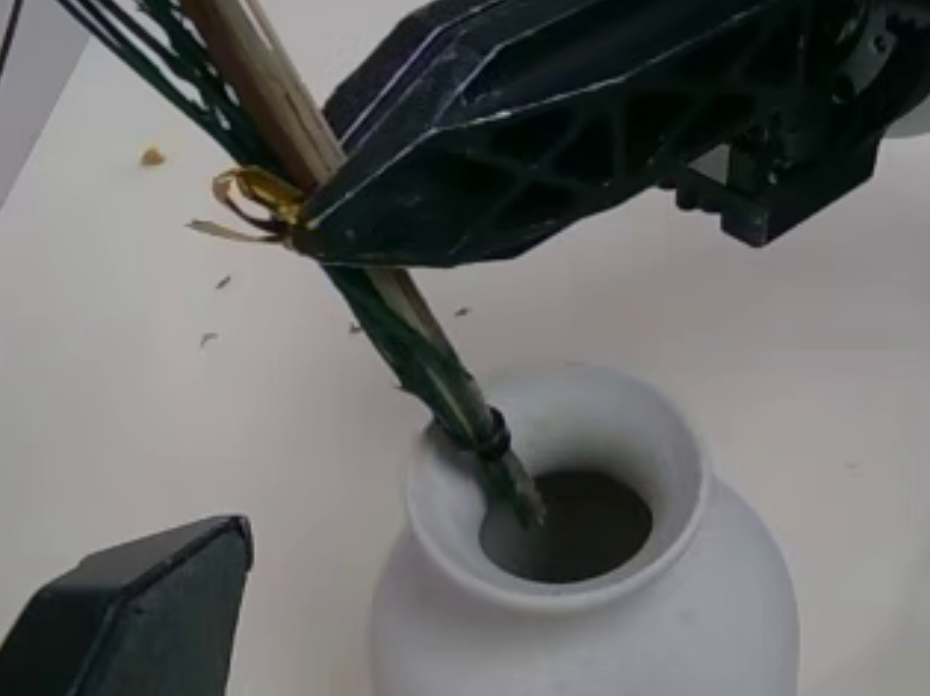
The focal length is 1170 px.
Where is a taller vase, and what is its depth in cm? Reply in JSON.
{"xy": [583, 673], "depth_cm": 17.6}
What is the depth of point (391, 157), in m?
0.120
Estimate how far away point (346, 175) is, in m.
0.121
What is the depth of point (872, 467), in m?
0.332
